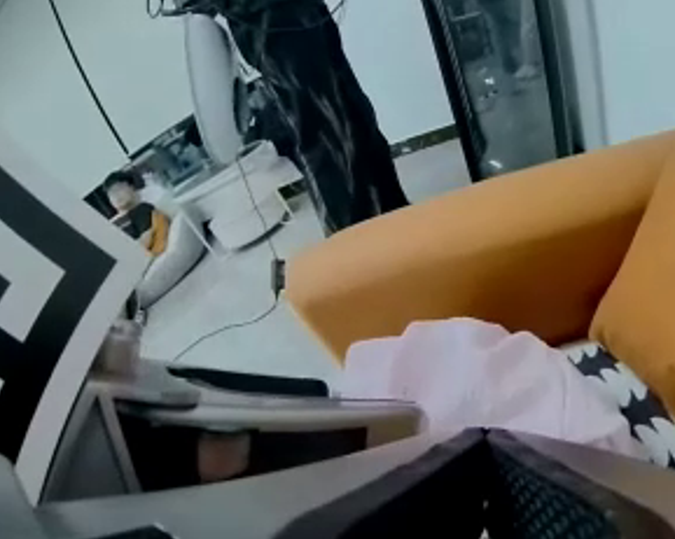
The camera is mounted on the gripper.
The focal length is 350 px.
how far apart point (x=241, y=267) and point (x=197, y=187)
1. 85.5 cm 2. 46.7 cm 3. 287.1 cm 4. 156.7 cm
2
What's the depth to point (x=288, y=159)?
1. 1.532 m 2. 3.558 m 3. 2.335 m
3
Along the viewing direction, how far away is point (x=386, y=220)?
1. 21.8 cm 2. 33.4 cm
2
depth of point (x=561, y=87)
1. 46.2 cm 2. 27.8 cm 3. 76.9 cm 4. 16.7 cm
3
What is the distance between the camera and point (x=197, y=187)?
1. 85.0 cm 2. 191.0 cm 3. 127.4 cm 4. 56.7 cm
2
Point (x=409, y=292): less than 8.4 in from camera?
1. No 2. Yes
1
